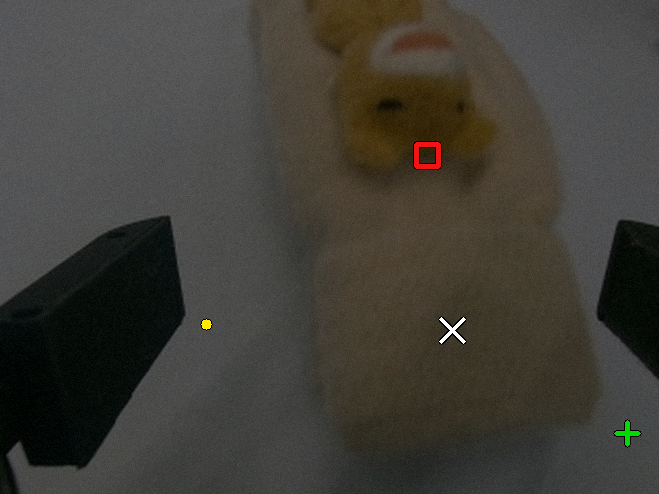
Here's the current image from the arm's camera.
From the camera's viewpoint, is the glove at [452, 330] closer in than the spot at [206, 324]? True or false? True
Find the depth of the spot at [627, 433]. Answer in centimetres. 13.7cm
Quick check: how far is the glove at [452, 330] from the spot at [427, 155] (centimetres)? 5.1cm
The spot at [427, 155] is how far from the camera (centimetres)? 12.5cm
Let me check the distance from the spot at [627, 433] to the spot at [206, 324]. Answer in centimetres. 14.1cm
